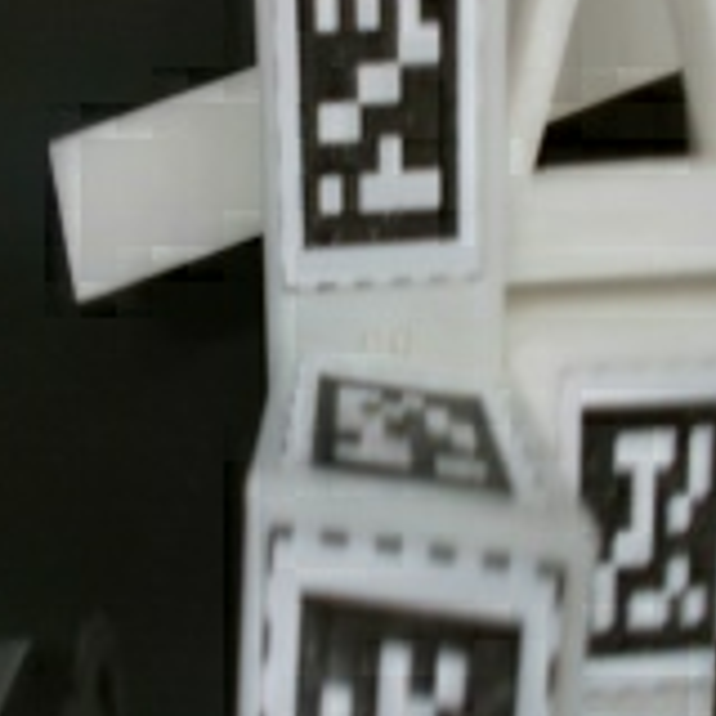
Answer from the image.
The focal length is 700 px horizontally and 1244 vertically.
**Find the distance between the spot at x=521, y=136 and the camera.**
10.4 centimeters.

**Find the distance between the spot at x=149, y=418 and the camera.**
19.4 centimeters.

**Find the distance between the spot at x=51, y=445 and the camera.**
19.4 centimeters.

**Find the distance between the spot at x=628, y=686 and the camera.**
10.6 centimeters.

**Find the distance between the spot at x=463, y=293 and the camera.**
9.3 centimeters.

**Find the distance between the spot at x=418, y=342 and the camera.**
9.3 centimeters.

